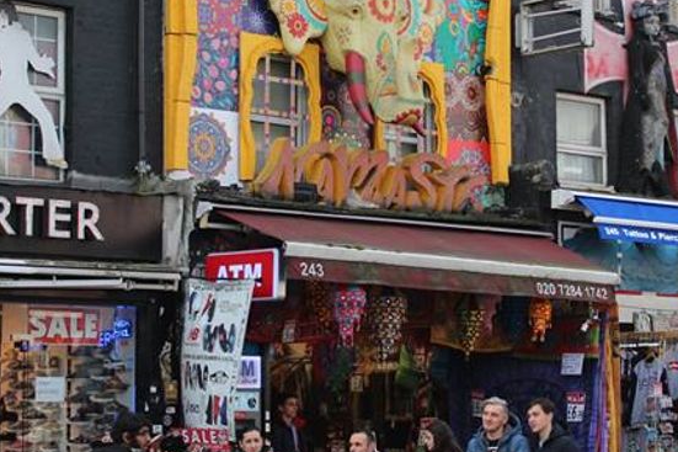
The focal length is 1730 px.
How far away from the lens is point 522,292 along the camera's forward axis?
1680 cm

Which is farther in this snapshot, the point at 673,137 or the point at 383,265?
the point at 673,137

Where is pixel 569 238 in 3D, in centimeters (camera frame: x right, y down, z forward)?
(260, 14, 1949)

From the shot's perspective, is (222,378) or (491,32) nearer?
(222,378)

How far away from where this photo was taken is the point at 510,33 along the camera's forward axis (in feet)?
63.5

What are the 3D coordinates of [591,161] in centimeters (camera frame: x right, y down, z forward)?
(302, -76, 2064)

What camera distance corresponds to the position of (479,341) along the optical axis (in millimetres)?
17920

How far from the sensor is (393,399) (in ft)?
62.5

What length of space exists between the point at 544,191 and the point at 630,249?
73.4 inches

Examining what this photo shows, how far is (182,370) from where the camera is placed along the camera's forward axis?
623 inches

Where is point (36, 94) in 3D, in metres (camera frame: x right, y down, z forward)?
(-2.75, -1.20, 15.83)

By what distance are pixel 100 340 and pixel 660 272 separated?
768cm

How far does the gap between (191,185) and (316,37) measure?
239 centimetres

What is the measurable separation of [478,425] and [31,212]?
6157mm

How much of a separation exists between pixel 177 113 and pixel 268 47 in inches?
53.7

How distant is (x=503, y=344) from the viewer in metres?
18.3

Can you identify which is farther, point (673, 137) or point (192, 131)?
point (673, 137)

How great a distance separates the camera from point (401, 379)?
18958mm

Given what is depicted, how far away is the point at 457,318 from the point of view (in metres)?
17.8

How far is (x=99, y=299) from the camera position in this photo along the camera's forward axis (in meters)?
15.9

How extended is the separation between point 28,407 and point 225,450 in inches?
86.6
